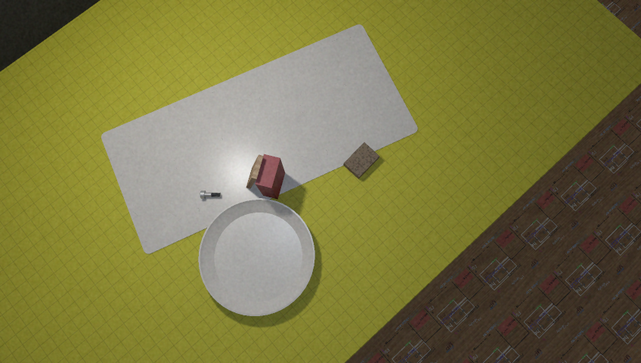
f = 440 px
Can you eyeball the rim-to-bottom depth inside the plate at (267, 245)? 25 mm
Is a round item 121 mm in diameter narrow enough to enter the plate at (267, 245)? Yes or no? yes
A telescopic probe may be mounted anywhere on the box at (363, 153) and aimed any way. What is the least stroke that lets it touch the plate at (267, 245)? 154 mm
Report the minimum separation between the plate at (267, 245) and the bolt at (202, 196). 41 mm
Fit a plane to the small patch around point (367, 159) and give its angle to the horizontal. 1°
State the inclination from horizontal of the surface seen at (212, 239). 44°
